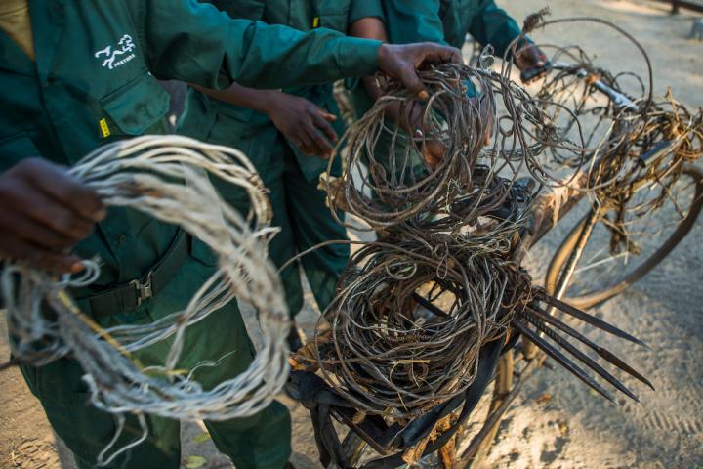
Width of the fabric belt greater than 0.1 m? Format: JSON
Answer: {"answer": false}
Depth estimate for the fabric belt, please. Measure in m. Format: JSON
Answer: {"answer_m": 1.91}
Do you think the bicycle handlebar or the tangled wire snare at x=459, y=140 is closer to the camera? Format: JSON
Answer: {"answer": "tangled wire snare"}
